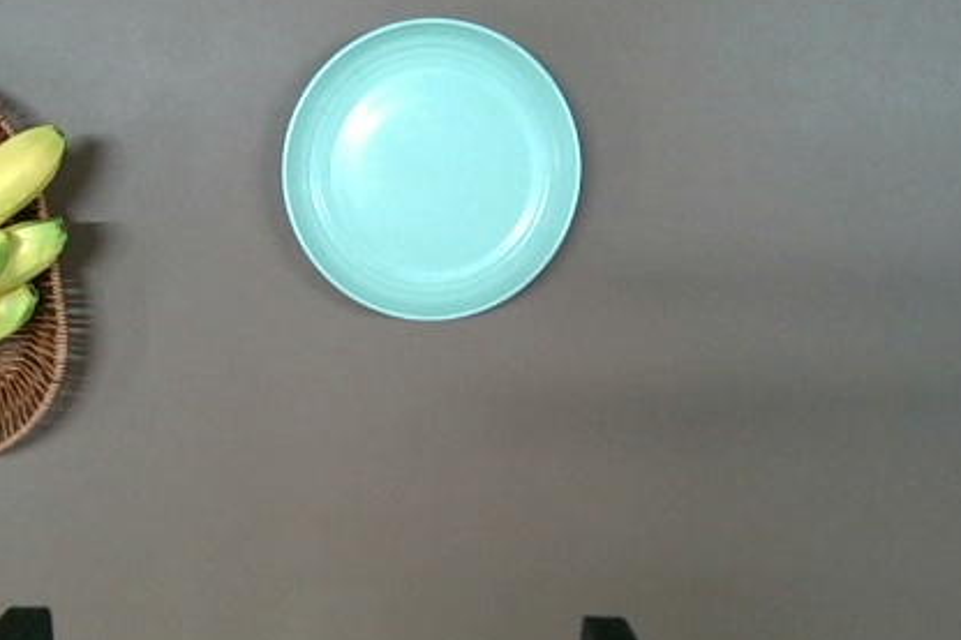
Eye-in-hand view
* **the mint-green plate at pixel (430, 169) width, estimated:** 19.8 cm
